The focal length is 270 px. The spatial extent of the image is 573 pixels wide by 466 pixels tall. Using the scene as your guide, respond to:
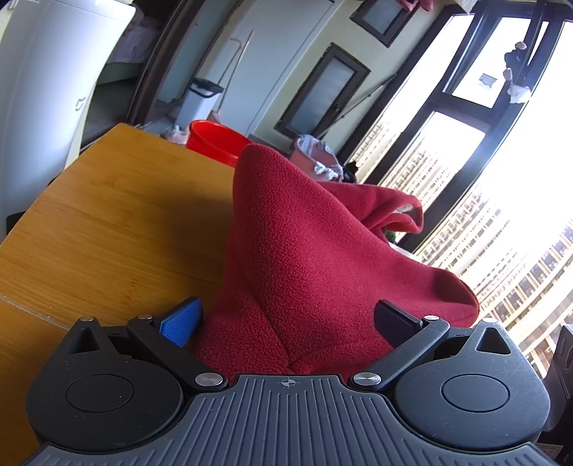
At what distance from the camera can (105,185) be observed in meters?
0.202

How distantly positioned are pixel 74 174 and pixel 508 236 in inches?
53.21

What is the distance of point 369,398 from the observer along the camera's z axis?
0.056 meters

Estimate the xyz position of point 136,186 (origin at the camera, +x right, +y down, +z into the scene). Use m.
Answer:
(-0.148, -0.046, 0.227)

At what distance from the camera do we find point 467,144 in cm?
119.9

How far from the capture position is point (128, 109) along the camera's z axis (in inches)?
45.84

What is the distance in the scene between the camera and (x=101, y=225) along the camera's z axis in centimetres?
17.1

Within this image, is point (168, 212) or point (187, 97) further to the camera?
point (187, 97)

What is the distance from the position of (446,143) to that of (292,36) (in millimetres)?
1493

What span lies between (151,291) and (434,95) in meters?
1.987

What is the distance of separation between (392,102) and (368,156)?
590 mm

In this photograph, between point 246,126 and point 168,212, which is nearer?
point 168,212

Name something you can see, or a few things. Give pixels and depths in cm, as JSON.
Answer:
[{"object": "wooden desk", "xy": [107, 222], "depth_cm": 17.7}]

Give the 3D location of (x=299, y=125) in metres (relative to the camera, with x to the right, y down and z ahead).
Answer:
(0.110, -0.992, 2.296)

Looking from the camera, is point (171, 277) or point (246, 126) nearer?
point (171, 277)

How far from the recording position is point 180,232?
0.721 ft

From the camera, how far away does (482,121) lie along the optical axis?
1.047m

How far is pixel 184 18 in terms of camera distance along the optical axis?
93.7 cm
